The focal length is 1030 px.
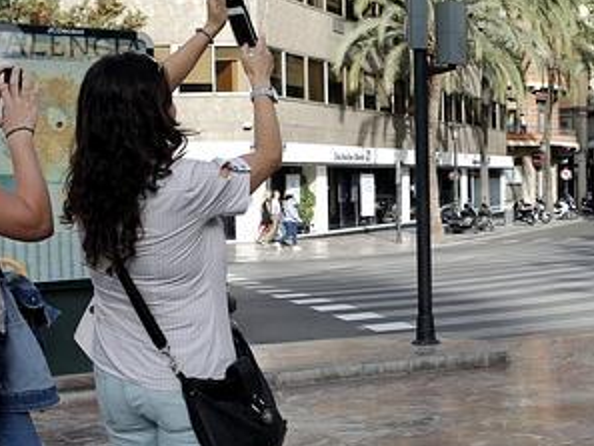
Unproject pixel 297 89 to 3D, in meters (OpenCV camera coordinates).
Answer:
(0.01, -4.68, 36.15)

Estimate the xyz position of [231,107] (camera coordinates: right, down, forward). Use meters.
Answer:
(-2.09, -3.70, 33.18)

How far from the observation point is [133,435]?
3096 millimetres

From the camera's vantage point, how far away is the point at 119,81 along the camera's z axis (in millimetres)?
2928

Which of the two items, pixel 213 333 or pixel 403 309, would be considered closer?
pixel 213 333

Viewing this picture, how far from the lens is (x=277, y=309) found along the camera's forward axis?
599 inches

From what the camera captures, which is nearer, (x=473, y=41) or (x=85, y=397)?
(x=85, y=397)

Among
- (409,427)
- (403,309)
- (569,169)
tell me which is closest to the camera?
(409,427)

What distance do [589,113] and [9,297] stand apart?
65428 mm

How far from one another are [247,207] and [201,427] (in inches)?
24.9

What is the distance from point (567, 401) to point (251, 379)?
484 cm

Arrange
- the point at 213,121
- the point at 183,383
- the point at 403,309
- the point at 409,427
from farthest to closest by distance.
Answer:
the point at 213,121 > the point at 403,309 > the point at 409,427 > the point at 183,383

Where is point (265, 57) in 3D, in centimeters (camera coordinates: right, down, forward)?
(-10, -52, 326)

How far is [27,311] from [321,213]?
34.8 m

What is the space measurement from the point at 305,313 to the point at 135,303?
11.6 metres

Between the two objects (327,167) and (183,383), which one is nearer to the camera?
(183,383)

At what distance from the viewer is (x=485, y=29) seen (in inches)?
1361

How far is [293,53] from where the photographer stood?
118 feet

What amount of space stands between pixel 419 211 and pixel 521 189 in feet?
187

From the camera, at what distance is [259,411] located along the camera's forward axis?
3.06m

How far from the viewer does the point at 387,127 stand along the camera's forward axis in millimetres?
42514

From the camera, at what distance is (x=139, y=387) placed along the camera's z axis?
301 centimetres

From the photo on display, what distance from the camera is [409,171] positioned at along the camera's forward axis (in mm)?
46347
